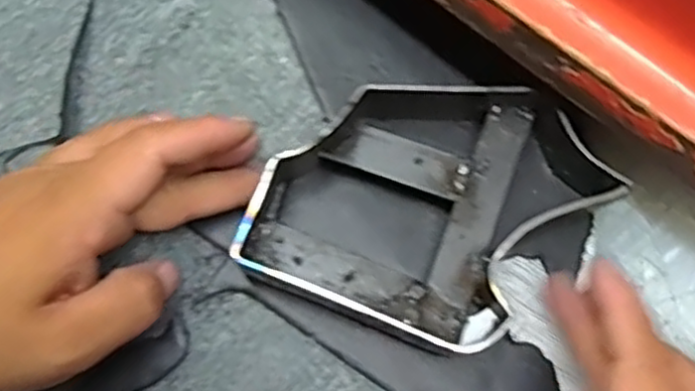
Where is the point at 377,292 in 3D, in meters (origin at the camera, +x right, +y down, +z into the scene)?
(0.012, 0.038, 0.279)

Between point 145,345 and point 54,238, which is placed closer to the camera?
point 54,238

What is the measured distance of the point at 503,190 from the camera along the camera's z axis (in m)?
0.29

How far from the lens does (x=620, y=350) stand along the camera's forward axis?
0.23 meters

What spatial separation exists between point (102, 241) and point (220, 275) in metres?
0.06

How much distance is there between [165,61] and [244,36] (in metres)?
0.04

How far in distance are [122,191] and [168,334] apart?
0.237 feet

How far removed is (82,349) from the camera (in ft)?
0.81

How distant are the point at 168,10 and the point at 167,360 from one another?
160 mm

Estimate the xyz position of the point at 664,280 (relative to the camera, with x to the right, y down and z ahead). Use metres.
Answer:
(0.135, 0.036, 0.305)

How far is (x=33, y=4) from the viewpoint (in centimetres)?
33.2

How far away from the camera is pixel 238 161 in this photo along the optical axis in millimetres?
303

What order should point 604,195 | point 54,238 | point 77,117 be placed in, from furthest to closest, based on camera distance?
point 77,117 > point 604,195 > point 54,238

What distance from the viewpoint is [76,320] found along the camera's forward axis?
0.799 ft

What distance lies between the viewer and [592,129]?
0.32 m

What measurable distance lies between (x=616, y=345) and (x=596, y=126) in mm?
116

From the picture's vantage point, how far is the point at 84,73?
0.32 m

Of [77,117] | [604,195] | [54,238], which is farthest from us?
[77,117]

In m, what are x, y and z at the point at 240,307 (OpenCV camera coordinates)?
(-0.044, 0.046, 0.297)

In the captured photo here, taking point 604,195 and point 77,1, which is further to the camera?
point 77,1

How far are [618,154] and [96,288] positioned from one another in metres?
0.22

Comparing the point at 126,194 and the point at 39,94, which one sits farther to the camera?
the point at 39,94

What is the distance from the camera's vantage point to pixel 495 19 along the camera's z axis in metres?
0.27
